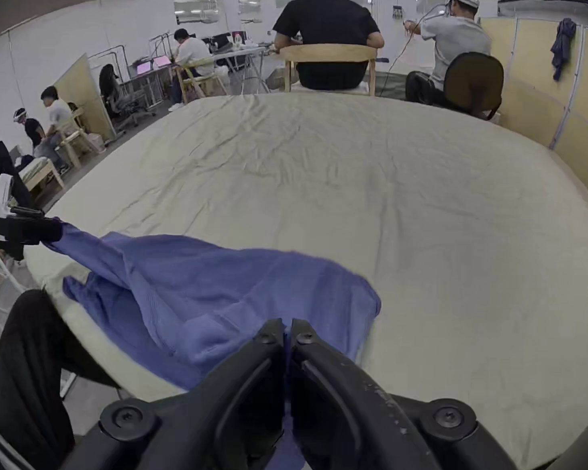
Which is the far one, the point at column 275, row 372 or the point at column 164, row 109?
the point at column 164, row 109
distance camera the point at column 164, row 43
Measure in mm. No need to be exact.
3150 millimetres
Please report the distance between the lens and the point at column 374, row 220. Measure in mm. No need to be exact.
349 millimetres
